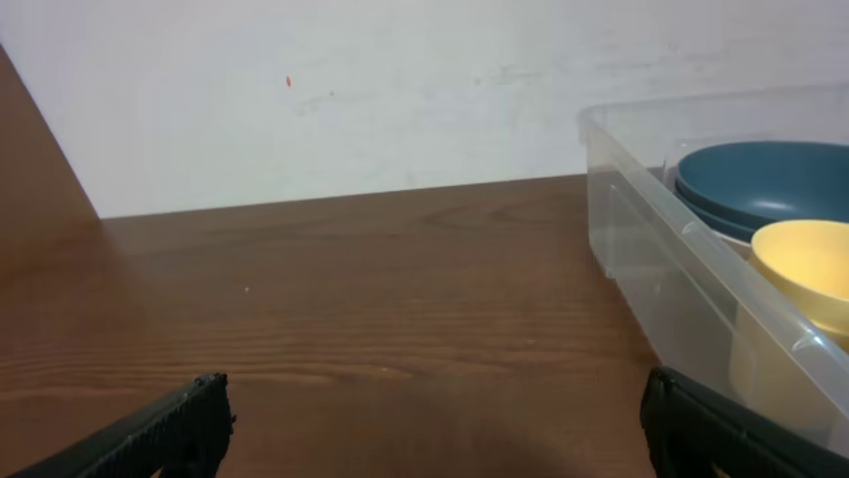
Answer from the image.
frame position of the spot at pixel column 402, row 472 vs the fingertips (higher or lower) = Lower.
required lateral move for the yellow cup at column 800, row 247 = Right.
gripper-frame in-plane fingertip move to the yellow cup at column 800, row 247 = 7.9 inches to the right, 1.2 inches down.
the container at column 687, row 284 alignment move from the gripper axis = 5.7 inches to the right, 2.1 inches down.
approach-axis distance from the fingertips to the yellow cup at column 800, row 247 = 5.2 inches.
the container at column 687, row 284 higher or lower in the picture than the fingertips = Higher.
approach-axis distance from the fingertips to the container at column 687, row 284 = 5.1 inches.
